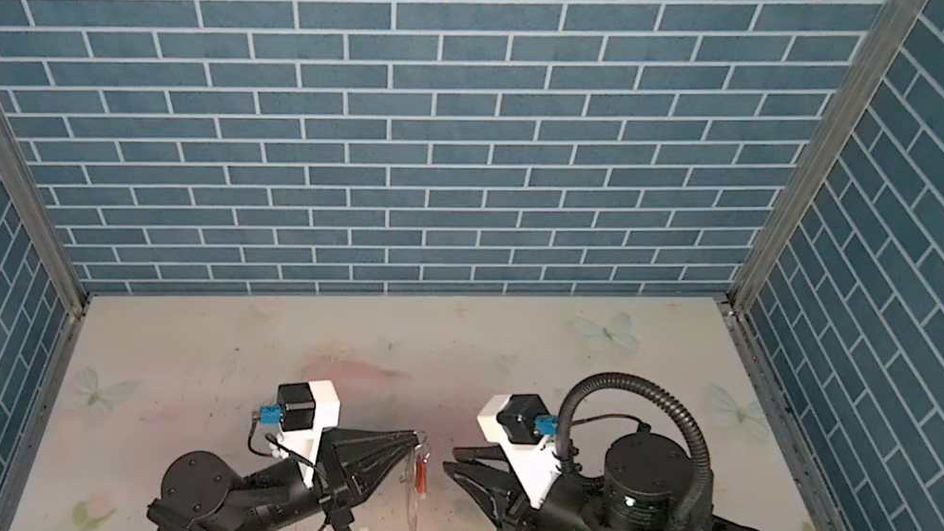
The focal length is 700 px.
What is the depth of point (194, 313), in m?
1.215
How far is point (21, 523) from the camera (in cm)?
96.1
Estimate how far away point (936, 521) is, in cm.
83.6
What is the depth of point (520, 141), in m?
1.033
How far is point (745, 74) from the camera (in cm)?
95.8
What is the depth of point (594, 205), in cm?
112.3
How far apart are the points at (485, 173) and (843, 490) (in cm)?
69.8
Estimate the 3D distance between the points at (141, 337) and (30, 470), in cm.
28.3
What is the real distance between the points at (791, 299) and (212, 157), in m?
0.946
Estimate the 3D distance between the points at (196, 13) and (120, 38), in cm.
11.0
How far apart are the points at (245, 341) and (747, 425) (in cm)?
80.9
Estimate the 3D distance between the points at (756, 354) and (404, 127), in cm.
73.0
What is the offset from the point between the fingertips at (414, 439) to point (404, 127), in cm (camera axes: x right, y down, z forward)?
0.2, -41.0, 36.2
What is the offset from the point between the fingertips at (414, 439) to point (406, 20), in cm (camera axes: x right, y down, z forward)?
0.1, -50.8, 24.6
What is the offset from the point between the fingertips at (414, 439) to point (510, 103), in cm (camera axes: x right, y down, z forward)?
15.0, -43.5, 33.6
